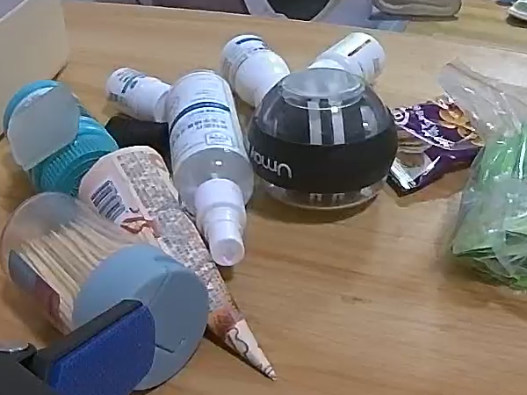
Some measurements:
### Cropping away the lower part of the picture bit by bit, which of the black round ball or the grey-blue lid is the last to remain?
The black round ball.

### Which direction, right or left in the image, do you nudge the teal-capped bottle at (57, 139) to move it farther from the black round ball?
Left.

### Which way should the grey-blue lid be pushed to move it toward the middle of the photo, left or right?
Right.

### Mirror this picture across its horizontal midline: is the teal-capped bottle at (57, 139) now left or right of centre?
Left.

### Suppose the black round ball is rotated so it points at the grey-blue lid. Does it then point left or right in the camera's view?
Left.

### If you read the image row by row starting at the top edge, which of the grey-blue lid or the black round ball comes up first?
The black round ball.

